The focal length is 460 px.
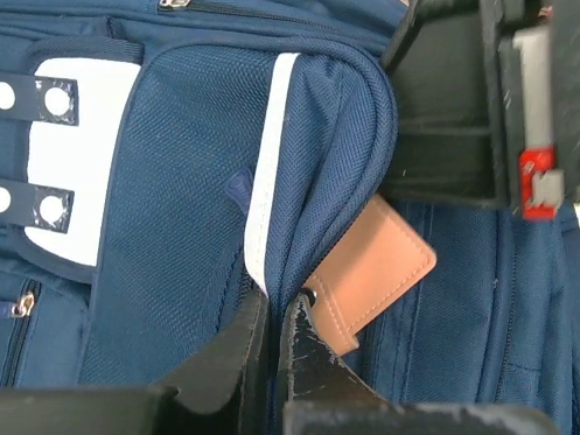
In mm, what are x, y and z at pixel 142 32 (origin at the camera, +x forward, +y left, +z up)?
(239, 76, 96)

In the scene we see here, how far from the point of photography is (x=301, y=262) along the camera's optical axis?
0.437ft

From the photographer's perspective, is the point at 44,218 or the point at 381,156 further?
the point at 44,218

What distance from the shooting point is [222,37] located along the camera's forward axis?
203 millimetres

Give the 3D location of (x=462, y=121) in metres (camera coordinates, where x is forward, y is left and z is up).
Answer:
(0.140, -0.054, 0.030)

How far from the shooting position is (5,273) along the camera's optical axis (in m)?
0.271

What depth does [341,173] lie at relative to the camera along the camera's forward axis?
5.42 inches

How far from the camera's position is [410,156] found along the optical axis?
0.158 metres

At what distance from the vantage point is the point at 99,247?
23.9cm

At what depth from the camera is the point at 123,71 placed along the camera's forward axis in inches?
9.42

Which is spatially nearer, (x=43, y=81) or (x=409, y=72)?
(x=409, y=72)

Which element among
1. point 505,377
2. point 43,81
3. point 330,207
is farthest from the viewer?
point 43,81

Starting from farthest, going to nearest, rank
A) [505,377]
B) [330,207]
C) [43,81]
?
[43,81] → [505,377] → [330,207]

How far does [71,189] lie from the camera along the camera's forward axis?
0.257 m

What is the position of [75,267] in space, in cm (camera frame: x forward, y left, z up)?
(25.5, 11.9, -2.8)

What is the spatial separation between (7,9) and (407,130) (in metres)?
0.236

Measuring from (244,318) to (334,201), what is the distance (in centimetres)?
4.5

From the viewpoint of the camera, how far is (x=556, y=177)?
0.112m

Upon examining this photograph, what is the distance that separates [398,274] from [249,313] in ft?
0.261

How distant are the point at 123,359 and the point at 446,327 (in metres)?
0.164

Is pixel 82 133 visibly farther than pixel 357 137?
Yes

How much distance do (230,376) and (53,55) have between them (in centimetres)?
23.4

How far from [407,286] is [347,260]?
1.01 inches
